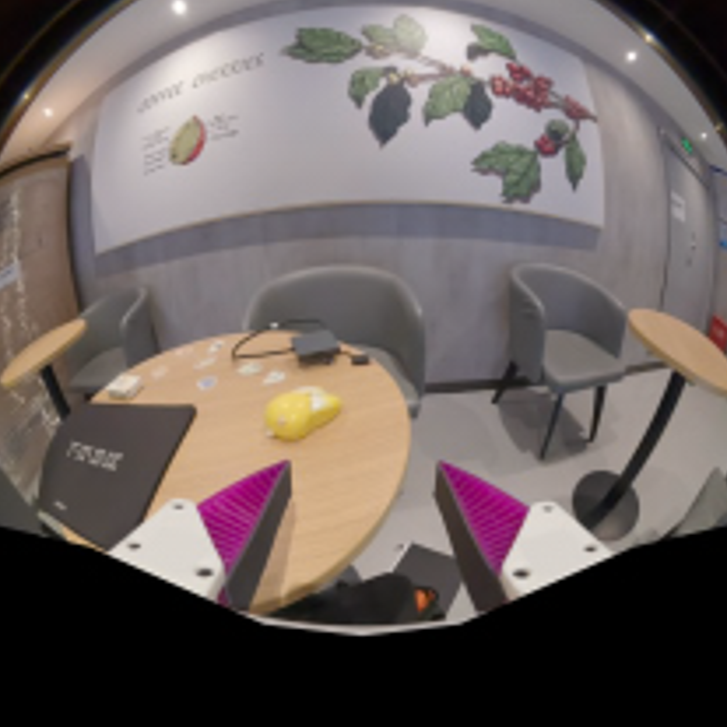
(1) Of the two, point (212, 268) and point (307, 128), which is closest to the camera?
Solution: point (307, 128)
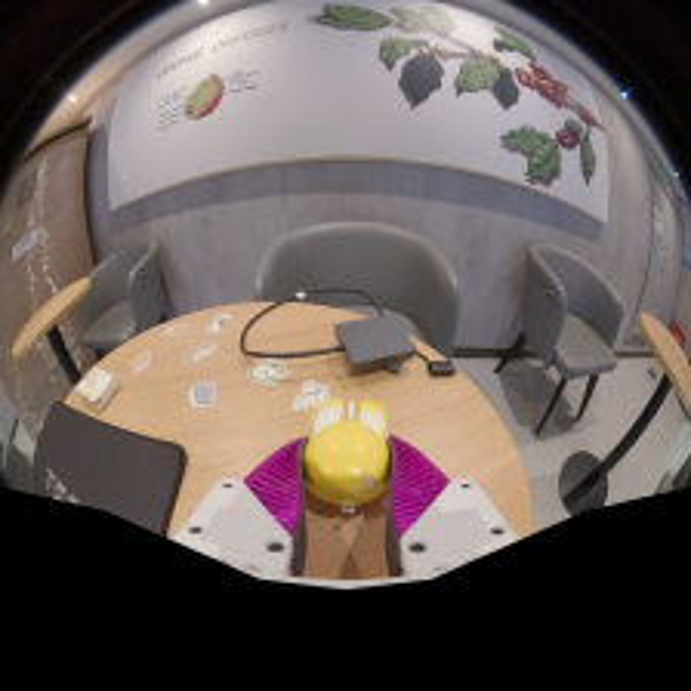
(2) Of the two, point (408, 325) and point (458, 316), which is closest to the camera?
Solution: point (458, 316)
